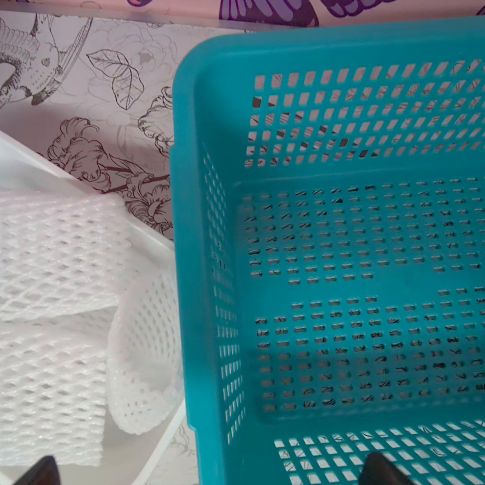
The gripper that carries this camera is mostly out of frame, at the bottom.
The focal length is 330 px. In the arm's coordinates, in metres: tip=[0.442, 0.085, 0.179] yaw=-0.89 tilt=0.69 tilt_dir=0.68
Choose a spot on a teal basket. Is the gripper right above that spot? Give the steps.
Teal basket: pixel (388, 157)
Where the gripper would land: (210, 434)
Offset right in the image ~ 0.147 m
Offset up in the image ~ 0.191 m
Image right, in the arm's axes = (cos(yaw), sin(yaw)) = (cos(-0.89), sin(-0.89)) = (0.629, -0.777)
Image up, in the arm's axes = (-sin(yaw), cos(yaw)) = (0.777, 0.629)
Move = offset right * image right + offset up * image up = 0.147 * (0.629, -0.777) + 0.191 * (0.777, 0.629) = (0.241, 0.006) m
Target = tip + move = (0.442, 0.085) + (0.241, 0.006) = (0.683, 0.091) m
Distance to move = sqrt(0.241**2 + 0.006**2) = 0.241 m
Lined up (within 0.02 m)? 0.241 >= 0.02, so no
